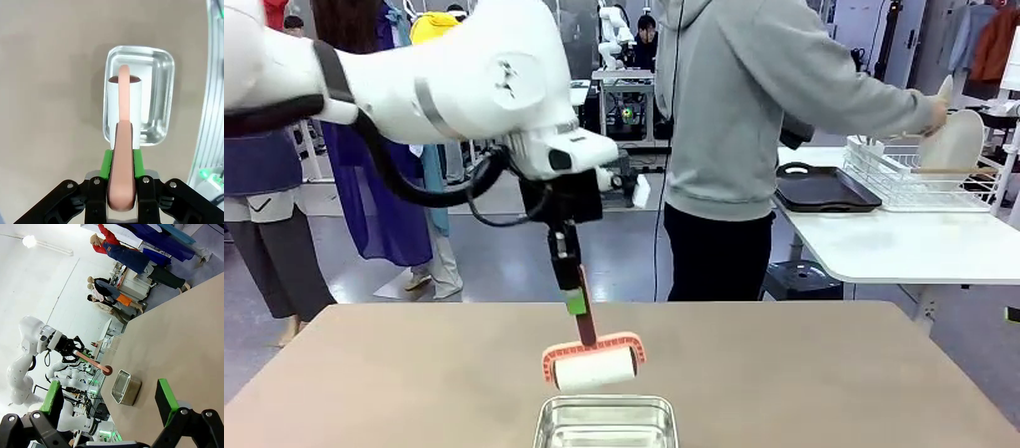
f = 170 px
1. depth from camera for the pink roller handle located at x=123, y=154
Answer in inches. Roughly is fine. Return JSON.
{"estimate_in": 5}
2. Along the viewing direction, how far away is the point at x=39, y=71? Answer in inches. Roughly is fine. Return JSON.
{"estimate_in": 13}
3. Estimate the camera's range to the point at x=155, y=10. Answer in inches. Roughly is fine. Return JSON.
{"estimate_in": 13}
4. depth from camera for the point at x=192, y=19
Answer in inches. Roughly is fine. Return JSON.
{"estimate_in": 13}
